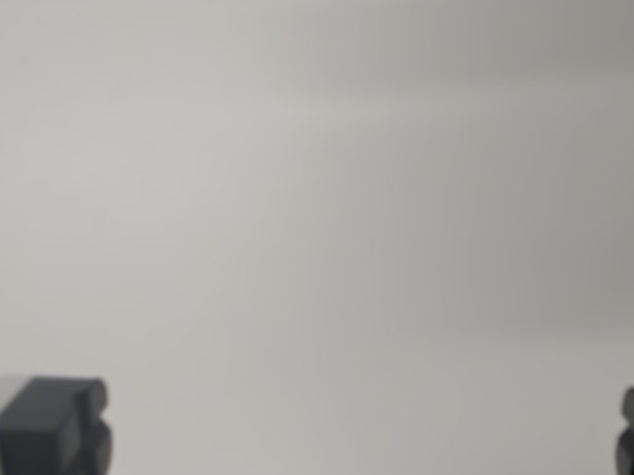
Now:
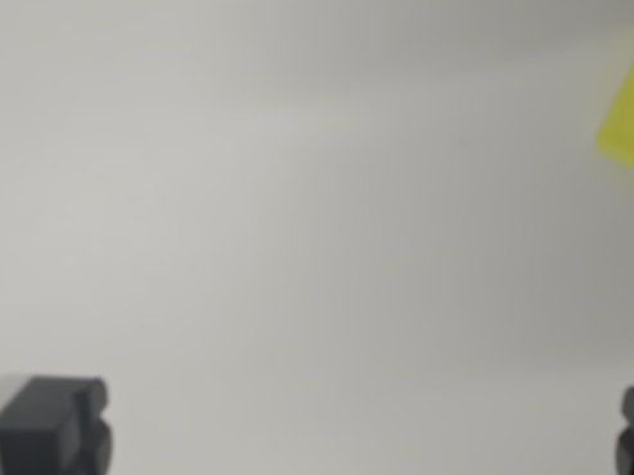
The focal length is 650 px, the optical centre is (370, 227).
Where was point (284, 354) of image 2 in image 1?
[387, 289]
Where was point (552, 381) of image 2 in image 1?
[601, 348]
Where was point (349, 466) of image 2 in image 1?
[419, 393]
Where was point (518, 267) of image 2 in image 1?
[595, 248]
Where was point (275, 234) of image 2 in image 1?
[403, 188]
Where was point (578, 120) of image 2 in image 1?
out of view
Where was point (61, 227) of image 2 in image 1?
[228, 151]
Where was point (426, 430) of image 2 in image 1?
[489, 372]
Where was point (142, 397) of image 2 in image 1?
[260, 305]
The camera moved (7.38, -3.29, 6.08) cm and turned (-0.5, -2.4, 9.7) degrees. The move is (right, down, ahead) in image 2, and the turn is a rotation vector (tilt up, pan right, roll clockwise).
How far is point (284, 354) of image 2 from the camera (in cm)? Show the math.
Same point in image 1: (387, 289)
Lens distortion: small
With the camera's turn undone = (387, 289) rotated by (0.5, 2.4, -9.7) degrees = (424, 277)
Parallax in x = 424 − 284 = 140 px
Pixels from centre = 424 − 370 = 54 px
Depth = (focal length × move right − pixels from centre × move ahead) / parallax = (650 × 7.38 − 54 × 6.08) / 140 = (4797 − 328.32) / 140 = 4468.68 / 140 = 31.9 cm
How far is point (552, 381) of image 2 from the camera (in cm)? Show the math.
Same point in image 1: (601, 348)
Lens distortion: small
With the camera's turn undone = (601, 348) rotated by (0.5, 2.4, -9.7) degrees = (649, 301)
Parallax in x = 649 − 552 = 97 px
Pixels from centre = 649 − 370 = 279 px
Depth = (focal length × move right − pixels from centre × move ahead) / parallax = (650 × 7.38 − 279 × 6.08) / 97 = (4797 − 1696.32) / 97 = 3100.68 / 97 = 32.0 cm
